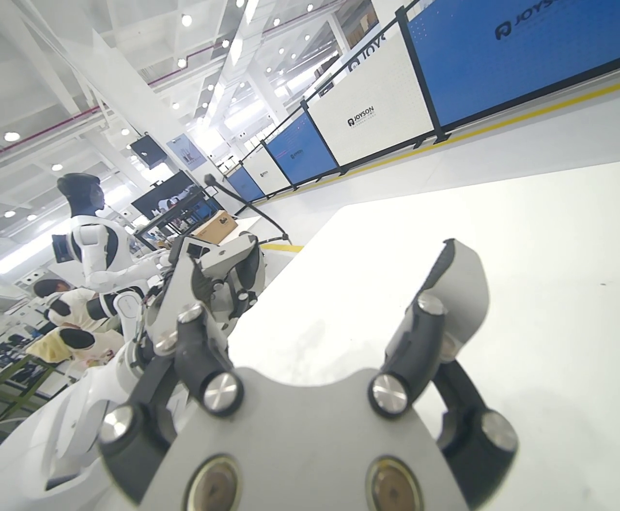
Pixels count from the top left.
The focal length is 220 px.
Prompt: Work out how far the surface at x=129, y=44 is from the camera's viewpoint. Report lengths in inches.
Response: About 133.2 in

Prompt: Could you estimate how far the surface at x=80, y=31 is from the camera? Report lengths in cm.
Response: About 263.5 cm

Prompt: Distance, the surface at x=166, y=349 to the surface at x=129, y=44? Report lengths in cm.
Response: About 547.4 cm

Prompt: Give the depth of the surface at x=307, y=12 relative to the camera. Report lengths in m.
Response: About 4.842 m

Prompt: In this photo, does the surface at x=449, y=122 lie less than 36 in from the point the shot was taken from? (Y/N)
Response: N

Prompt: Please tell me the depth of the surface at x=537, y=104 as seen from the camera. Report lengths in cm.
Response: About 171.9 cm

